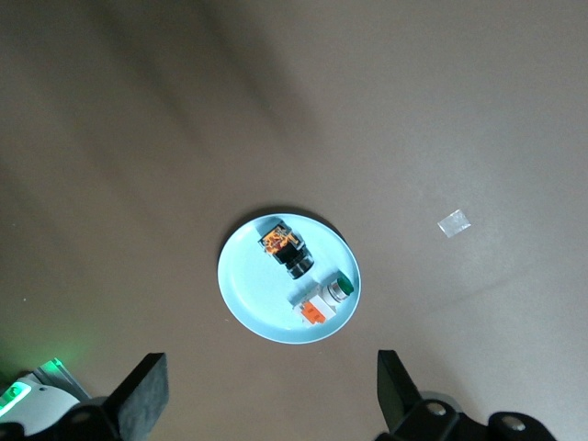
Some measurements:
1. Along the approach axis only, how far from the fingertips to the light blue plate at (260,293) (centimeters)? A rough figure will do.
31cm.
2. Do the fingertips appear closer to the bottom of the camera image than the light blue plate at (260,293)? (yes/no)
Yes.
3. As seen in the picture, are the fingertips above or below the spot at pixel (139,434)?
Above.
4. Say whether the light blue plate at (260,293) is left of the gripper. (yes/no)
Yes.
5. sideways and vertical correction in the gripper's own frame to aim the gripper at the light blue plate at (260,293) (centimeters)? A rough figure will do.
4cm left, then 6cm down.
